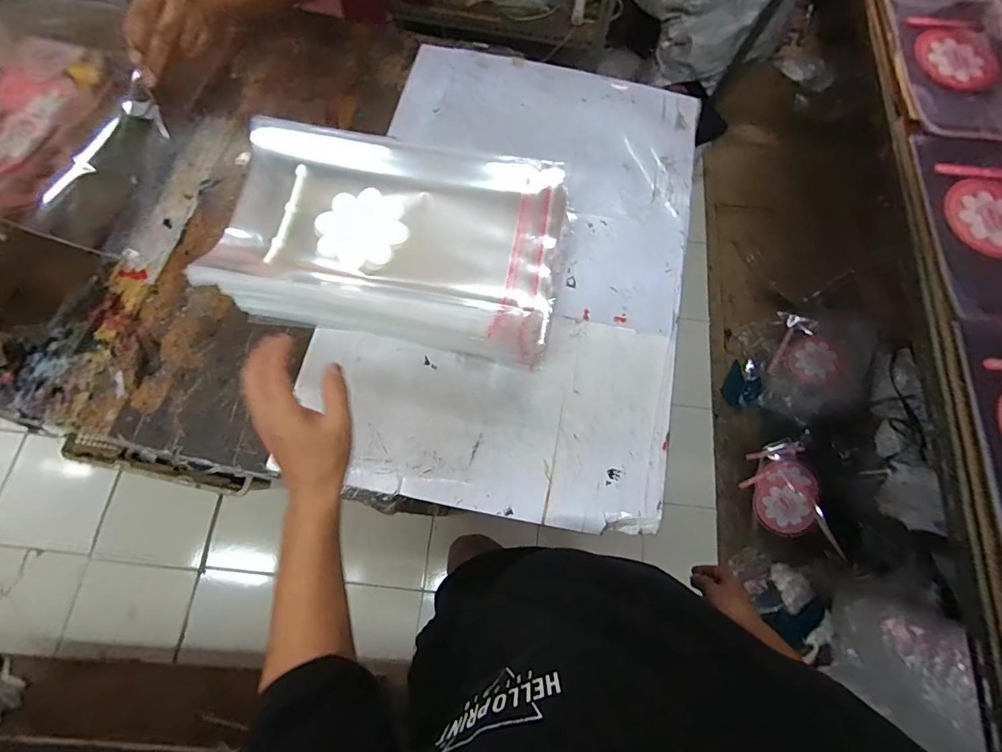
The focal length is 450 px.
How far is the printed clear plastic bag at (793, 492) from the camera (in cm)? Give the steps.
Edge pixels: (794, 440), (843, 560)
Real span ≈ 36.2 cm
Span in the image = √((843 − 794)² + (560 − 440)²) = 130 px
Distance from the camera = focal length × real span ÷ span in the image = 450 × 36.2 ÷ 130 = 125.3 cm
